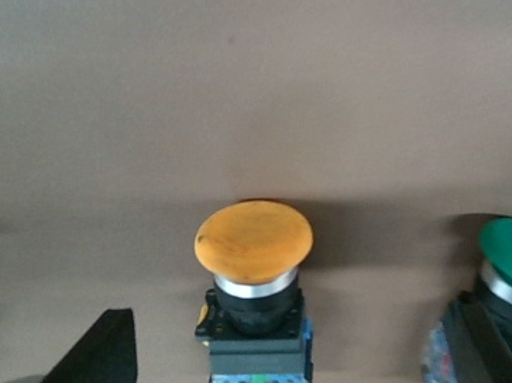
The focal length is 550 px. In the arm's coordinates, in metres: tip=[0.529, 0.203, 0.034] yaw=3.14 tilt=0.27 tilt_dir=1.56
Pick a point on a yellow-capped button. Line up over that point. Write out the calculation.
Yellow-capped button: at (248, 241)
Going straight down, the gripper lands at: (303, 266)
Error right in the image ≈ -0.018 m
Error up in the image ≈ 0.013 m
Image right, in the arm's axes = (cos(yaw), sin(yaw)) = (cos(3.14), sin(3.14)) = (-1.000, 0.002)
Image up, in the arm's axes = (-sin(yaw), cos(yaw)) = (-0.002, -1.000)
Move = error right · image right + error up · image up = -0.018 · (-1.000, 0.002) + 0.013 · (-0.002, -1.000) = (0.018, -0.013) m
New position = tip + move = (0.529, 0.203) + (0.018, -0.013) = (0.547, 0.190) m
Distance to move = √(0.018² + (-0.013)²) = 0.022 m
Already lined up (within 0.02 m)? 0.022 ≥ 0.02, so no
